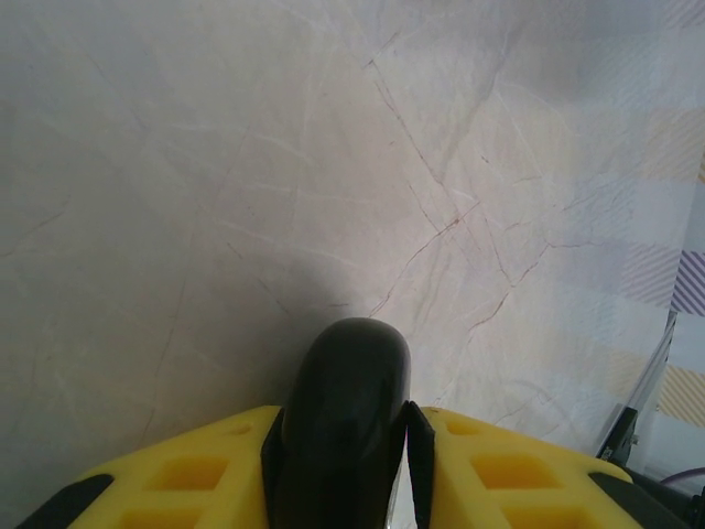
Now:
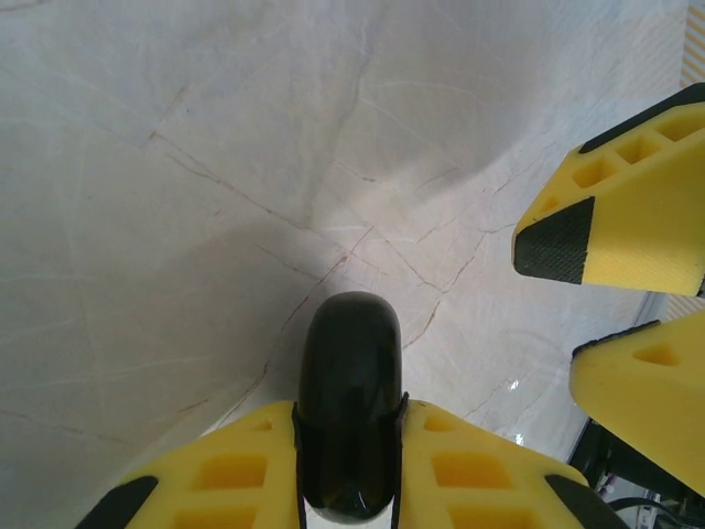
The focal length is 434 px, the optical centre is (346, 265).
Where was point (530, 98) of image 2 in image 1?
[597, 138]
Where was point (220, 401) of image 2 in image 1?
[355, 310]
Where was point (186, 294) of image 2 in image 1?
[358, 203]
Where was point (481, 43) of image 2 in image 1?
[575, 77]
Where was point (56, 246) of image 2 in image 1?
[296, 124]
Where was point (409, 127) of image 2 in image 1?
[518, 127]
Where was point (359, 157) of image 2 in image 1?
[483, 137]
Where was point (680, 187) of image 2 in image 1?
out of view
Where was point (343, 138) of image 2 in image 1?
[477, 117]
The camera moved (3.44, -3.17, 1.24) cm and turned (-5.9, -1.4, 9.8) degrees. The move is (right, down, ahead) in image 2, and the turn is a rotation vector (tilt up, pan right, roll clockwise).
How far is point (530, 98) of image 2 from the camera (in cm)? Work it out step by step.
Match in image 1: (597, 138)
Lens distortion: small
Corrected for the turn = (597, 138) rotated by (5.9, 1.4, -9.8) degrees = (592, 41)
Parallax in x = 592 - 530 = 62 px
Pixels from centre = 592 - 346 = 246 px
Depth = (focal length × move right - pixels from centre × move ahead) / parallax = (434 × 3.44 - 246 × 1.24) / 62 = (1492.96 - 305.04) / 62 = 1187.92 / 62 = 19.2 cm
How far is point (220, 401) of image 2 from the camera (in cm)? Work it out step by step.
Match in image 1: (355, 310)
Lens distortion: small
Corrected for the turn = (355, 310) rotated by (5.9, 1.4, -9.8) degrees = (369, 262)
Parallax in x = 369 - 220 = 149 px
Pixels from centre = 369 - 346 = 23 px
Depth = (focal length × move right - pixels from centre × move ahead) / parallax = (434 × 3.44 - 23 × 1.24) / 149 = (1492.96 - 28.52) / 149 = 1464.44 / 149 = 9.8 cm
